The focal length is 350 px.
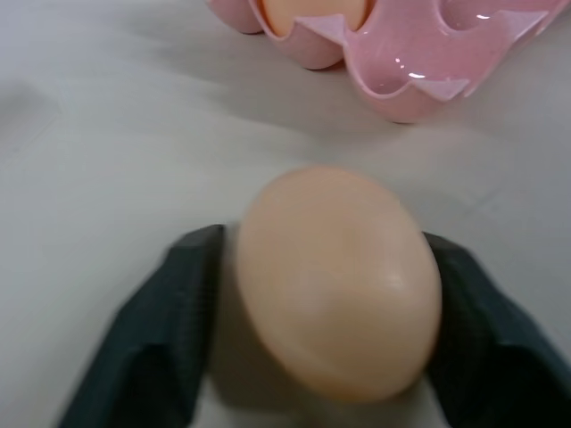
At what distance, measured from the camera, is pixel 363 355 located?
6.4cm

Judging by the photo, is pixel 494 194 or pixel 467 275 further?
pixel 494 194

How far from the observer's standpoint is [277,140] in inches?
4.94

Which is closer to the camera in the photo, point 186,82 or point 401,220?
point 401,220

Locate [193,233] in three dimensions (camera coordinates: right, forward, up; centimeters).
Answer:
(-2.3, 8.8, -0.4)

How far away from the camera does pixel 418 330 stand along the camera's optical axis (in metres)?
0.07

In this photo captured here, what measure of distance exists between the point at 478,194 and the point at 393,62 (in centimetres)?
5.3

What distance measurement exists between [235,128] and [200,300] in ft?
0.25

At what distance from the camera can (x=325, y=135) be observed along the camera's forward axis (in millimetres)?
125

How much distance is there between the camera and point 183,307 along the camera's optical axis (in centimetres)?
6.5

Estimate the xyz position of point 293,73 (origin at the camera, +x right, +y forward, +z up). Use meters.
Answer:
(0.003, 0.141, 0.057)

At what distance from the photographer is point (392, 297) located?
0.07m

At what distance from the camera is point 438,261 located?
2.99 inches

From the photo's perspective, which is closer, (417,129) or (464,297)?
(464,297)

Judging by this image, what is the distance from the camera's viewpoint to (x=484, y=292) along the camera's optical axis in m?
0.07

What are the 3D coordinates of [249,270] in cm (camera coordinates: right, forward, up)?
(-0.8, 7.6, -1.2)

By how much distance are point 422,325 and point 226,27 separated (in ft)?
0.50

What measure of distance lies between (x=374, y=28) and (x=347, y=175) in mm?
62

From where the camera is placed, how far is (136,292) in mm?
68

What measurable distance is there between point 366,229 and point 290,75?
0.09 m

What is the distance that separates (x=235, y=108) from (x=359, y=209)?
0.264 ft
